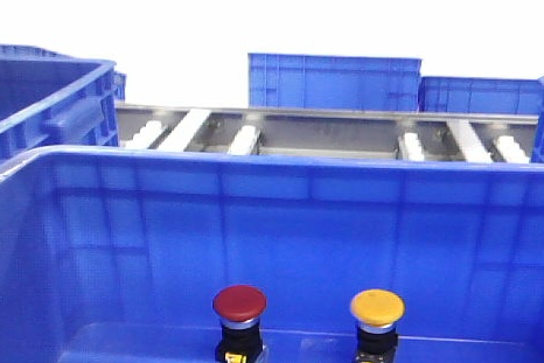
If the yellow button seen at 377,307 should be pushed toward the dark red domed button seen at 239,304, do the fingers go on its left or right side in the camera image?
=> right
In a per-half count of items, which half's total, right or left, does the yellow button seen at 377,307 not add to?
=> left
